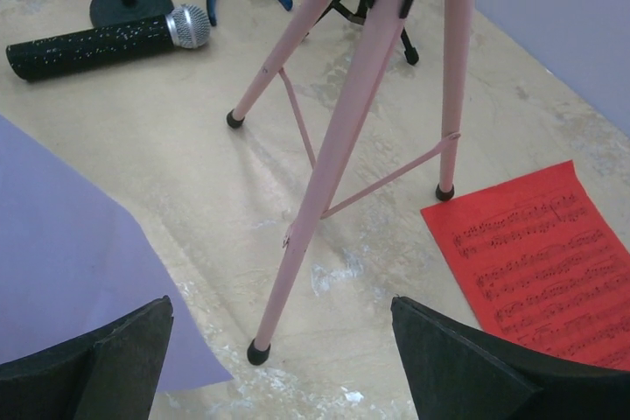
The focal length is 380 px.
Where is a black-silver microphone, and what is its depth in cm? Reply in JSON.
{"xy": [71, 52], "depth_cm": 44.2}
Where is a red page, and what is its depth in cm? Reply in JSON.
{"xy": [549, 276], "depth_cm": 40.5}
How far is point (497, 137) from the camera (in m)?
0.476
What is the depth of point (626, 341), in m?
0.382
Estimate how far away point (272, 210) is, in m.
0.413
